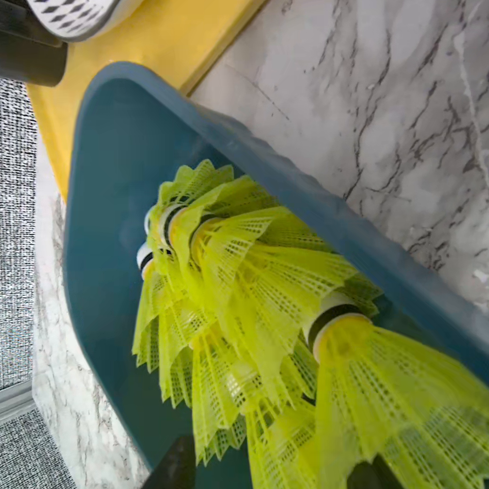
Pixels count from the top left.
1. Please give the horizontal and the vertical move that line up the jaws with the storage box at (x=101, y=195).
10.0 cm to the left / 4.3 cm up
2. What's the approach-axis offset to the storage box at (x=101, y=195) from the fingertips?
12.2 cm
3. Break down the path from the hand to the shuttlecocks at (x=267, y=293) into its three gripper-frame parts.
0.1 cm to the left / 2.9 cm up / 4.1 cm forward
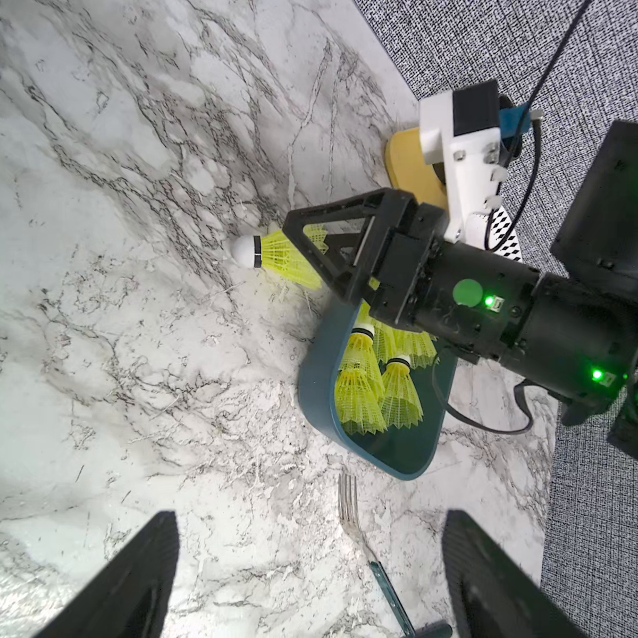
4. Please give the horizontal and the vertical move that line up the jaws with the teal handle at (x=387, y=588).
9.2 cm to the right / 33.4 cm down
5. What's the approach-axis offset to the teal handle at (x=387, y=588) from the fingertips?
16.7 cm
